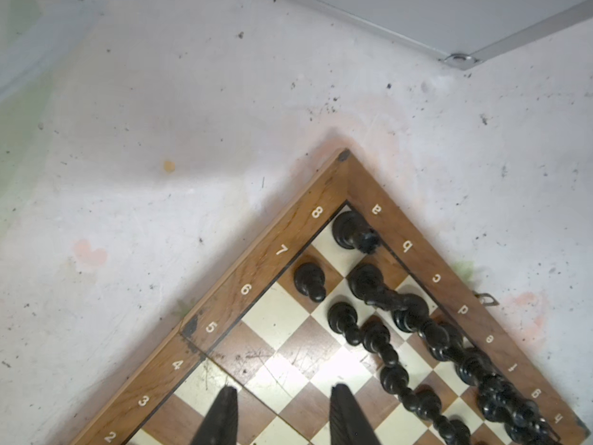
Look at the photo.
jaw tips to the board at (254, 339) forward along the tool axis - 6.2cm
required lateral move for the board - Left
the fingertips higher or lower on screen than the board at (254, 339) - Lower
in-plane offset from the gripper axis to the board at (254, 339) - 1.5cm to the left, 3.8cm down
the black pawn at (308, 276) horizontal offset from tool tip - 1.2cm to the right
